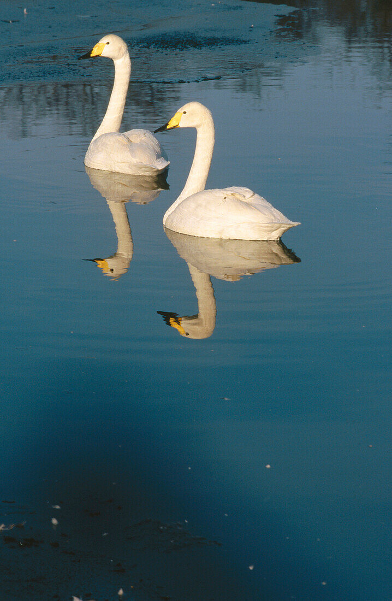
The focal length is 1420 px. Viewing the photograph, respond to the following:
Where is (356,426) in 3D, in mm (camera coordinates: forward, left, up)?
(8773, -992, -782)

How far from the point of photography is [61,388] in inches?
378

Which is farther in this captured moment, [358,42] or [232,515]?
[358,42]

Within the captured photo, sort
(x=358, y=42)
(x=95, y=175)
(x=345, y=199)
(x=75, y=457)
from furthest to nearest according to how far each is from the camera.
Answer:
1. (x=358, y=42)
2. (x=95, y=175)
3. (x=345, y=199)
4. (x=75, y=457)

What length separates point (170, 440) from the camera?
853 cm

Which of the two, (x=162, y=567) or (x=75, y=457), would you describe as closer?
(x=162, y=567)

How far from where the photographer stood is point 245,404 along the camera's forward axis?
30.3ft

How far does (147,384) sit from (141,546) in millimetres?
2745

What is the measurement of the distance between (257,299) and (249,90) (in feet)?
61.1

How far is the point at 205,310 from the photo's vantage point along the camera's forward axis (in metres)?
12.0

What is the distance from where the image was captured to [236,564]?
682cm

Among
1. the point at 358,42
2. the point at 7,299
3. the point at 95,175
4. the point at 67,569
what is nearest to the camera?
the point at 67,569

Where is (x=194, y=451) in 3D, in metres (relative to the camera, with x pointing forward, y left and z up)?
(8.35, 0.01, -0.89)

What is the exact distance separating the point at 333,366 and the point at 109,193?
9.73 meters

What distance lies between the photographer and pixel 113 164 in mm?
21047

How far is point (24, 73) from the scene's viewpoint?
33.5 meters

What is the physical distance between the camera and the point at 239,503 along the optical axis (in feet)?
24.8

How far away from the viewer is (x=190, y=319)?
38.1 ft

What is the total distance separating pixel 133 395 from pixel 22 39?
3243 cm

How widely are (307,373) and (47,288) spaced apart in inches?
145

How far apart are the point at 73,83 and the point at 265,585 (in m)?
26.9

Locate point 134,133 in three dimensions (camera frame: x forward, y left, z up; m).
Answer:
(21.12, 0.92, 2.49)
